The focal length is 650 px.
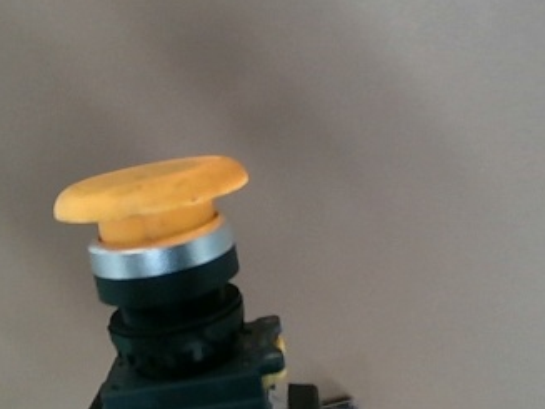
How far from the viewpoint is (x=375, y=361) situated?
513 mm

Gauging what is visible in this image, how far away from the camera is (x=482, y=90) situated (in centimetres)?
42.5

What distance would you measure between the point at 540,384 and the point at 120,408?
46.7 cm

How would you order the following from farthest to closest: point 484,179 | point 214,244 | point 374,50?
1. point 484,179
2. point 374,50
3. point 214,244

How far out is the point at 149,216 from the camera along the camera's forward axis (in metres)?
0.12

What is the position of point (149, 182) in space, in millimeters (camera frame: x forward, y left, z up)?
(121, 23, 4)

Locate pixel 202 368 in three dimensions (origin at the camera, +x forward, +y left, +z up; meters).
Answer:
(0.123, 0.013, -0.031)

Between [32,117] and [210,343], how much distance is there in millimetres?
381

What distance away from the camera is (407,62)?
42.1 cm

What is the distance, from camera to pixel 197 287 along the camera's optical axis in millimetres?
121

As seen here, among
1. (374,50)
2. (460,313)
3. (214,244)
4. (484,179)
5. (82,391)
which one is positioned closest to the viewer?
(214,244)

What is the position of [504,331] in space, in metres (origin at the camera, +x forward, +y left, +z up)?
(0.494, -0.175, -0.096)

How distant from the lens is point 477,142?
0.44 metres

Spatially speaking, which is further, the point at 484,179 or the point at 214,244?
the point at 484,179

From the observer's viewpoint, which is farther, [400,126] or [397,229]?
[397,229]

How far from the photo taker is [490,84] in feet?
1.39

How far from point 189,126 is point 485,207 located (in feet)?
0.71

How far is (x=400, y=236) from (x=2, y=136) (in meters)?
0.30

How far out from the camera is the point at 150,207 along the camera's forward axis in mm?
117

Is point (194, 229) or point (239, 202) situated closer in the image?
point (194, 229)

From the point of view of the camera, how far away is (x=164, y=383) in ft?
0.40

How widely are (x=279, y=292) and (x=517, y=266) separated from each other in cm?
17.5

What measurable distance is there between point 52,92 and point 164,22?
0.10 meters
